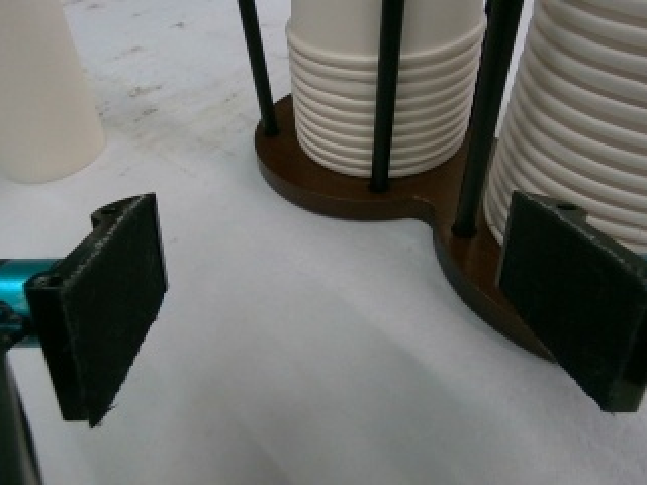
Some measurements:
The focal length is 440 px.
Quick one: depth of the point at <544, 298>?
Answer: The point at <544, 298> sits about 9.3 cm away.
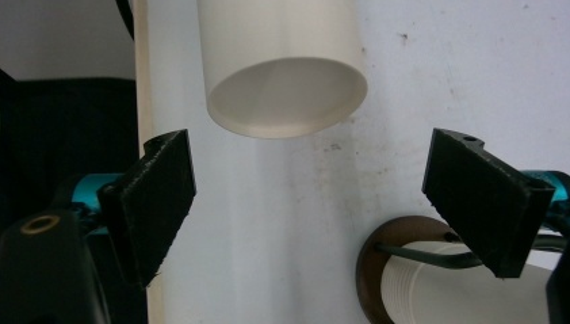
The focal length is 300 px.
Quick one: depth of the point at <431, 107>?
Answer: The point at <431, 107> sits about 29.1 cm away.
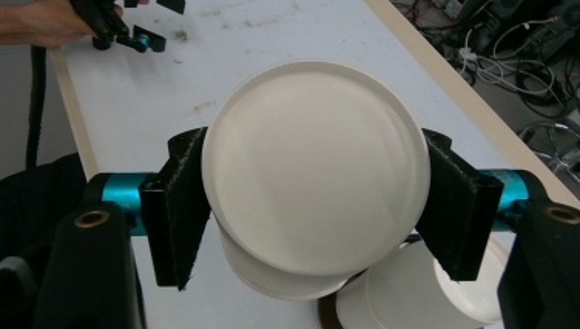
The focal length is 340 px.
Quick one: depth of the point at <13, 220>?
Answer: The point at <13, 220> sits about 45.2 cm away.
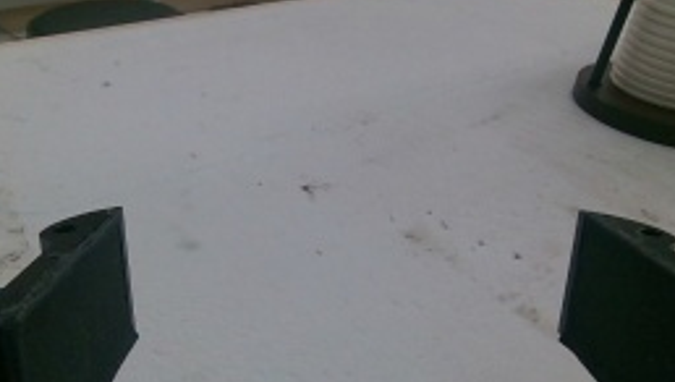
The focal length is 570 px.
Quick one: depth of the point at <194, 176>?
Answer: The point at <194, 176> sits about 24.7 cm away.
